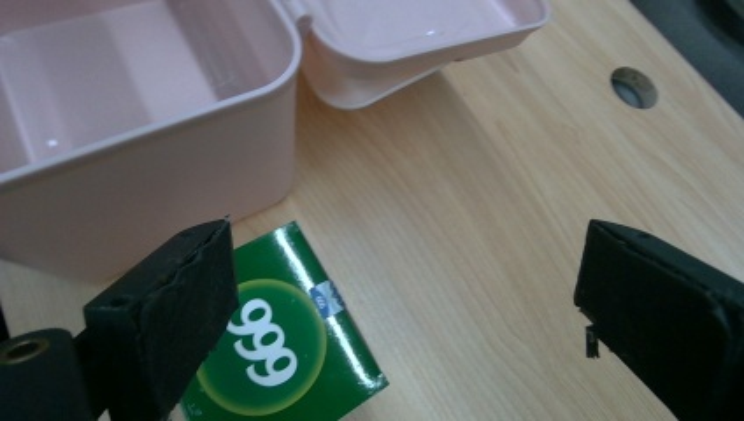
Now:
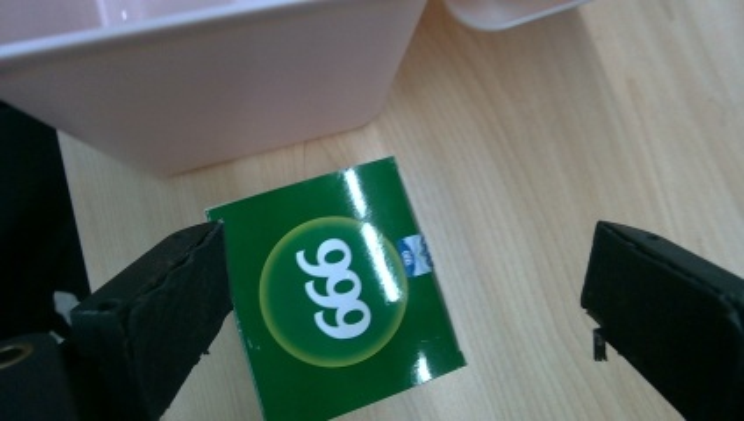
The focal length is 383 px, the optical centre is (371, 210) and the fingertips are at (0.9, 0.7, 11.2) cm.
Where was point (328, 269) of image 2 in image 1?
[252, 326]
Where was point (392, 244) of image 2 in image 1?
[305, 293]
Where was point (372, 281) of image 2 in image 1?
[294, 328]
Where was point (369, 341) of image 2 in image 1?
[299, 381]
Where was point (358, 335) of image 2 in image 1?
[289, 379]
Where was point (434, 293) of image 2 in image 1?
[350, 328]
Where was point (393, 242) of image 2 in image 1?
[307, 291]
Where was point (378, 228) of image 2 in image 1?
[291, 282]
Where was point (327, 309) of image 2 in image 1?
[257, 362]
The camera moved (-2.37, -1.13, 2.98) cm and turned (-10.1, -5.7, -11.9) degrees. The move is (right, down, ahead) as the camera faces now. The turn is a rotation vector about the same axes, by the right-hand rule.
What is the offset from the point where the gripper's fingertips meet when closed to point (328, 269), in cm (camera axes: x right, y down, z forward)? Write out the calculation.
Match in image 1: (252, 326)
Lens distortion: small
With the camera's turn undone = (252, 326) rotated by (10.1, 5.7, 11.9) degrees = (282, 232)
Shift in x = 282 − 328 = -46 px
Pixels from centre = 282 − 371 = -89 px
Depth = (focal length × move right − pixels from centre × move ahead) ÷ shift = (383 × (-2.37) − (-89) × 2.98) ÷ (-46) = (-907.71 − (-265.22)) ÷ (-46) = -642.49 ÷ (-46) = 14.0 cm
Right of the camera = (x − centre x) × depth ÷ focal length = (328 − 371) × 14.0 ÷ 383 = -1.6 cm
Down from the camera = (y − centre y) × depth ÷ focal length = (269 − 210) × 14.0 ÷ 383 = 2.2 cm
From the fingertips = (right, down, depth) − fingertips = (-1.6, 2.2, 14.0) − (0.9, 0.7, 11.2) = (-2.5, 1.5, 2.8) cm
Between the fingers? no
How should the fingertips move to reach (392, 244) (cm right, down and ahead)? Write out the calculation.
Match in image 1: (305, 293)
Lens distortion: small
With the camera's turn undone = (305, 293) rotated by (10.1, 5.7, 11.9) degrees = (336, 213)
Shift in x = 336 − 392 = -56 px
Pixels from centre = 336 − 371 = -35 px
Depth = (focal length × move right − pixels from centre × move ahead) ÷ shift = (383 × (-2.37) − (-35) × 2.98) ÷ (-56) = (-907.71 − (-104.3)) ÷ (-56) = -803.41 ÷ (-56) = 14.3 cm
Right of the camera = (x − centre x) × depth ÷ focal length = (392 − 371) × 14.3 ÷ 383 = 0.8 cm
Down from the camera = (y − centre y) × depth ÷ focal length = (244 − 210) × 14.3 ÷ 383 = 1.3 cm
From the fingertips = (right, down, depth) − fingertips = (0.8, 1.3, 14.3) − (0.9, 0.7, 11.2) = (-0.1, 0.6, 3.1) cm
Between the fingers? no
